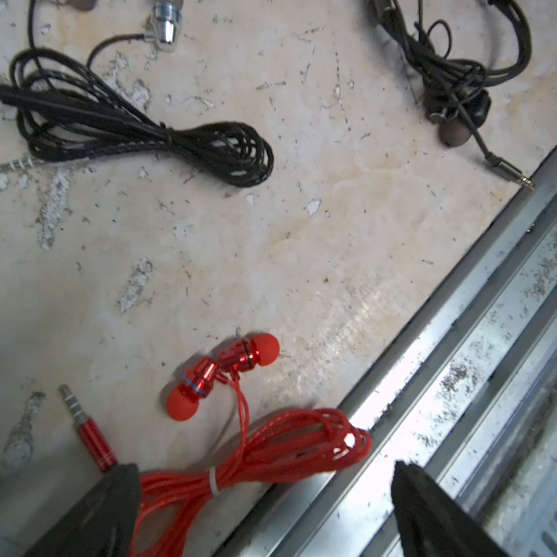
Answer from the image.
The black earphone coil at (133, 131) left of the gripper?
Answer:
Yes
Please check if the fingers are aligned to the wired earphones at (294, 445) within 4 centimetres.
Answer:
Yes
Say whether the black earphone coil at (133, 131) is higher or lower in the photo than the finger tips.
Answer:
Higher
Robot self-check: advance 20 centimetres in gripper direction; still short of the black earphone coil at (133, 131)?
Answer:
No
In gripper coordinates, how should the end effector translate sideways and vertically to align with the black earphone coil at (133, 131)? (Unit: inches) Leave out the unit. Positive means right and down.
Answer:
[-2.0, -3.3]
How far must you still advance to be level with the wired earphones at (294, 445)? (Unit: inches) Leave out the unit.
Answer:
1.0
